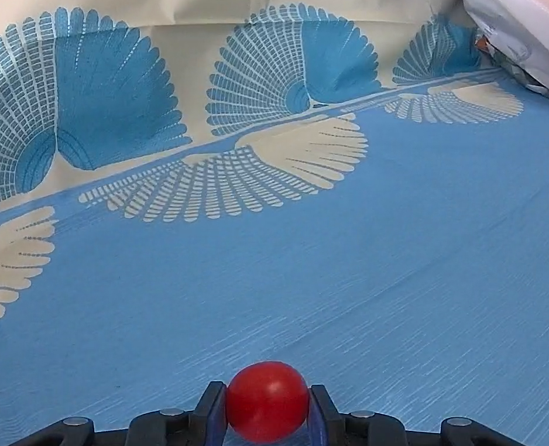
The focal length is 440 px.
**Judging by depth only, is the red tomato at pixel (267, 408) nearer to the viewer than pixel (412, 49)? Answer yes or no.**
Yes.

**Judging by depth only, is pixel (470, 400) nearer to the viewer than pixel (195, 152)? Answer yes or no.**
Yes.

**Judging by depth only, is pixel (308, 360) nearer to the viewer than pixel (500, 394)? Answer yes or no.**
No.

